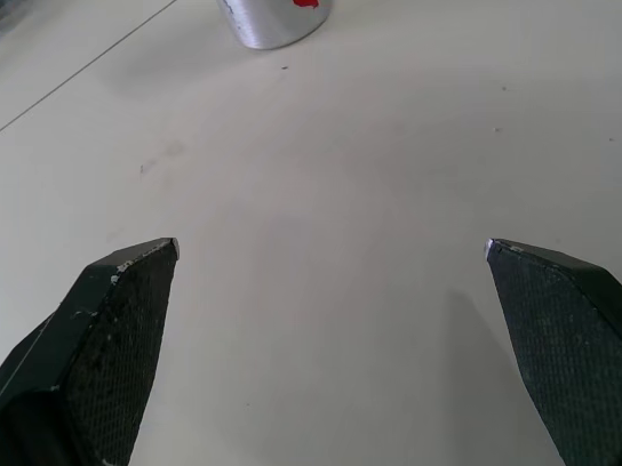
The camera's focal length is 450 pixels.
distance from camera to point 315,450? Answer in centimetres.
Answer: 9.3 centimetres
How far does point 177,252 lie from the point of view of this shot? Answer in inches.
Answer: 4.1 inches
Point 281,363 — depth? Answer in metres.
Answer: 0.100 metres
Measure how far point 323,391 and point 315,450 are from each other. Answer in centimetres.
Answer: 1.2 centimetres
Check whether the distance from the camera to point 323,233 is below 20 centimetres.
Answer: yes
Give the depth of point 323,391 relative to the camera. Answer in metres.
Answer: 0.099 metres
